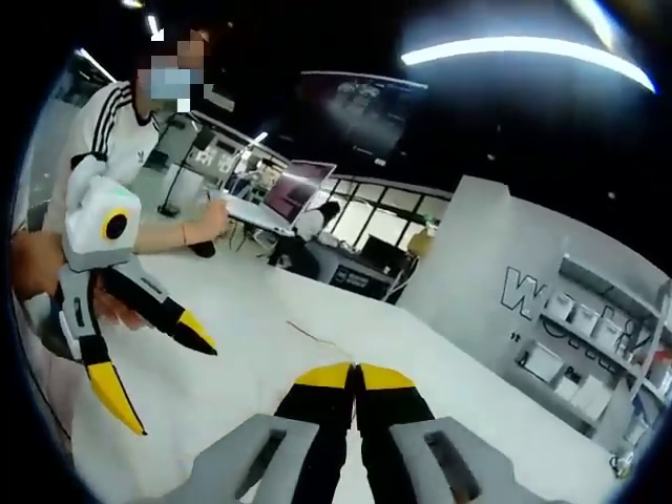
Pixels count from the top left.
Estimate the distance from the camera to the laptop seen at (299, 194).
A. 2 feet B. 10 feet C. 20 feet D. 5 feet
A
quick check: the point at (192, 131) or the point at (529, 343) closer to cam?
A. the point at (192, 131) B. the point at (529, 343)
B
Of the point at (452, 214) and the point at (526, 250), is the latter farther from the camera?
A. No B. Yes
A
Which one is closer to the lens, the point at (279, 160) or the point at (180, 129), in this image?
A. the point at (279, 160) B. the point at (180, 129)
B
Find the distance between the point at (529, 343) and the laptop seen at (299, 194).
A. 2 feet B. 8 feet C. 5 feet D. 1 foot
B
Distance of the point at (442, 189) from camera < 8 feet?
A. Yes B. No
B
